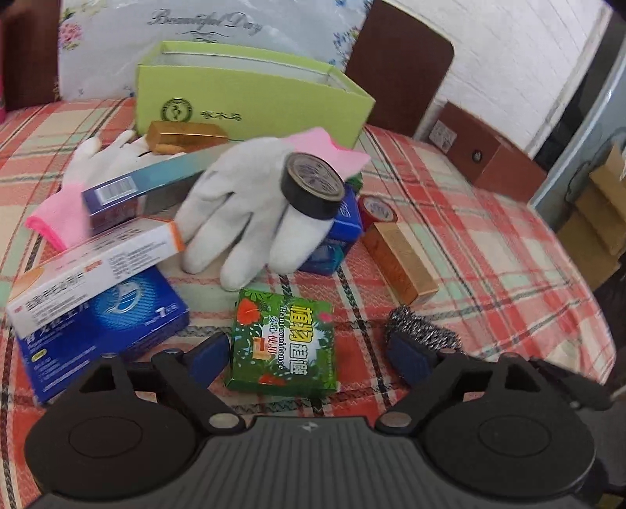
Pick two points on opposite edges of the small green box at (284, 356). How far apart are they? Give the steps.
Actual size ≈ 6.0 cm
Opposite edges: (279, 395), (293, 296)
Size in pixels = sqrt((293 - 279)^2 + (395 - 296)^2) = 100 px
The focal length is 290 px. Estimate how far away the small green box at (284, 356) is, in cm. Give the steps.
Depth = focal length * actual size / size in pixels = 290 * 6.0 / 100 = 17.4 cm
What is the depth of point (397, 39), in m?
0.378
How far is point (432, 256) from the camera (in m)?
0.305
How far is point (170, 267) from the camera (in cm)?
19.1
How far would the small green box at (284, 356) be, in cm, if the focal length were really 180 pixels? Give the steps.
Depth = focal length * actual size / size in pixels = 180 * 6.0 / 100 = 10.8 cm
